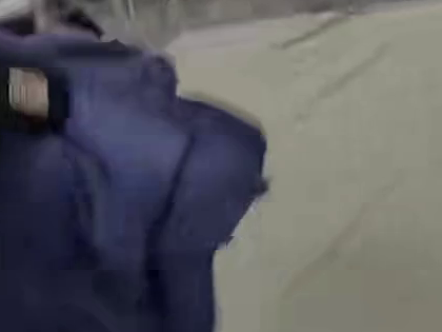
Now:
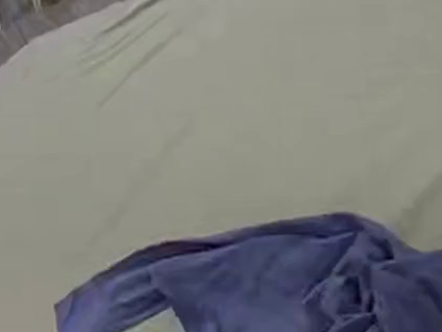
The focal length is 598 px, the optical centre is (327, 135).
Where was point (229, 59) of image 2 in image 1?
[427, 114]
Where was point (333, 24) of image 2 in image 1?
out of view
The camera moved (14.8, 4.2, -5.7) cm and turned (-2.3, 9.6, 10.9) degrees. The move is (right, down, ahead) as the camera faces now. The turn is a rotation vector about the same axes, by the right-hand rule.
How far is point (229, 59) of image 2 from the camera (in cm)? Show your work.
In image 1: (427, 114)
Lens distortion: small
Without the rotation = (427, 114) rotated by (2.3, -9.6, -10.9) degrees = (319, 82)
Parallax in x = 319 - 229 = 90 px
Pixels from centre = 319 - 327 = -8 px
Depth = (focal length * move right - pixels from centre * move ahead) / parallax = (598 * 14.8 - (-8) * (-5.7)) / 90 = (8850.4 - 45.6) / 90 = 8804.8 / 90 = 97.8 cm
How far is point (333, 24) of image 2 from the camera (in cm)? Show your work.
In image 1: out of view, so can't triangulate
Depth by eye: about 93.9 cm
